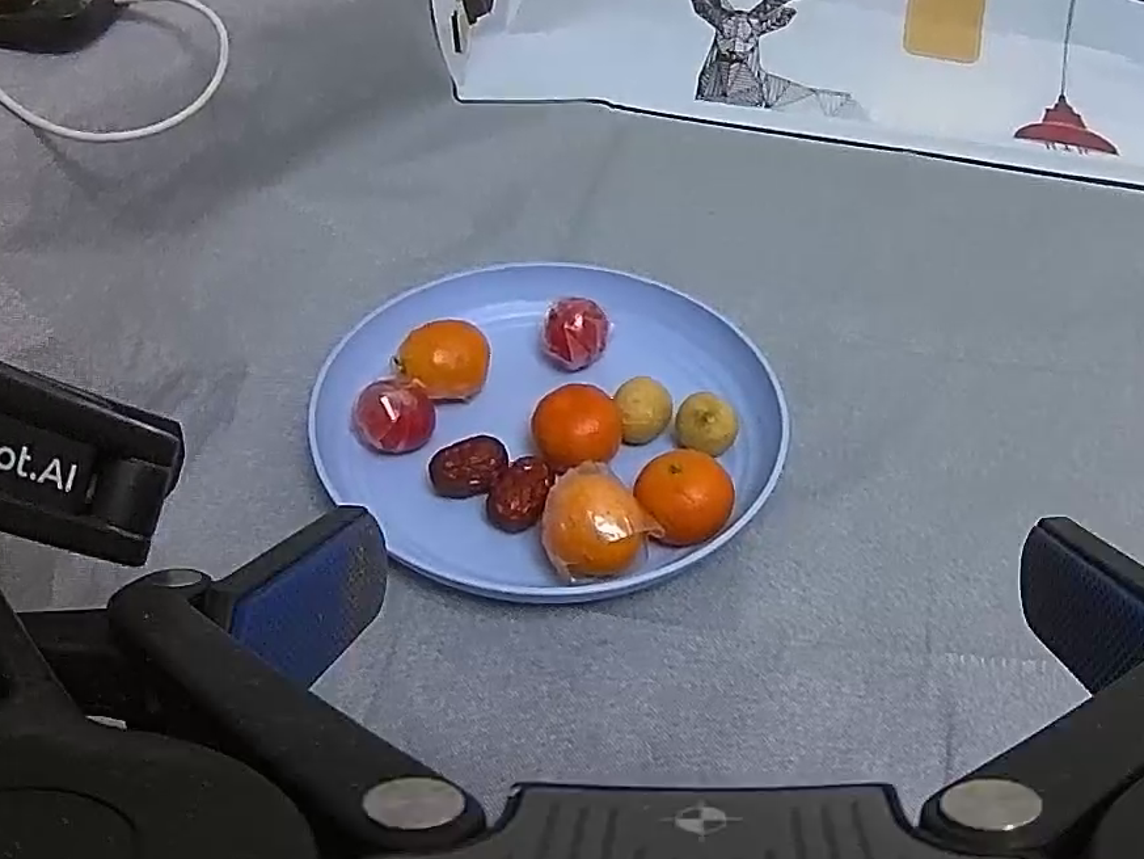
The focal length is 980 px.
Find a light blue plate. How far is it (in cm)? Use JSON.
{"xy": [666, 336], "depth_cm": 46.1}
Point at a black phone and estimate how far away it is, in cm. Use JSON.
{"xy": [33, 4], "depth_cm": 35.3}
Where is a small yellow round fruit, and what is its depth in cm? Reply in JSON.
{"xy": [645, 401], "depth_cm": 41.0}
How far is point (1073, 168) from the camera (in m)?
0.655
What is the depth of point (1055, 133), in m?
0.694
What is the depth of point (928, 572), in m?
0.371
